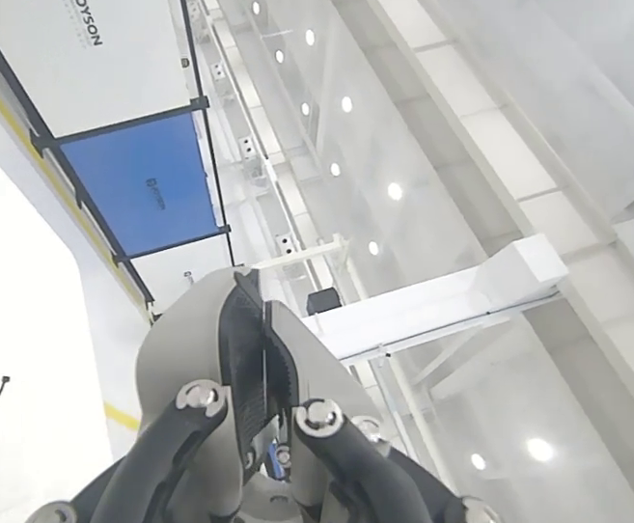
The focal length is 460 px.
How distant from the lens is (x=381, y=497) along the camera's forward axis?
0.072 metres

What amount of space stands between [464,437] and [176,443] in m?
5.072

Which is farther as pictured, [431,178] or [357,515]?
[431,178]

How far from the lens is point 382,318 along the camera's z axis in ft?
10.952

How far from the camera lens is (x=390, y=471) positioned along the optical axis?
3.05 inches

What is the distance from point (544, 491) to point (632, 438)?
3.396 ft

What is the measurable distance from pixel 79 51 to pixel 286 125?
407.2 centimetres

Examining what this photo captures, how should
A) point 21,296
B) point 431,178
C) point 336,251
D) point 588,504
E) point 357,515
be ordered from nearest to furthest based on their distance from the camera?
point 357,515 < point 21,296 < point 588,504 < point 431,178 < point 336,251

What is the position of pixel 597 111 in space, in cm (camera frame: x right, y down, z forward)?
(175.5, -93.7, 308.3)

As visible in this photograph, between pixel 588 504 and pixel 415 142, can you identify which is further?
pixel 415 142

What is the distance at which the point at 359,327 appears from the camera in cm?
330.5

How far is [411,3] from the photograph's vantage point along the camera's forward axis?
164.79 inches

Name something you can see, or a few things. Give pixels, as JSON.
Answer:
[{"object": "thin black zip tie strip", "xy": [5, 381]}]

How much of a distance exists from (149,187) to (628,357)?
3.230m

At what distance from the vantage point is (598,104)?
120.59 inches

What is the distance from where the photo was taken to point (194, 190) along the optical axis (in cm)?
318.3

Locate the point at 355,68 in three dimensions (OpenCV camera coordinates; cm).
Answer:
(39.8, -210.5, 508.3)

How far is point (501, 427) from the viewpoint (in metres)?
4.120
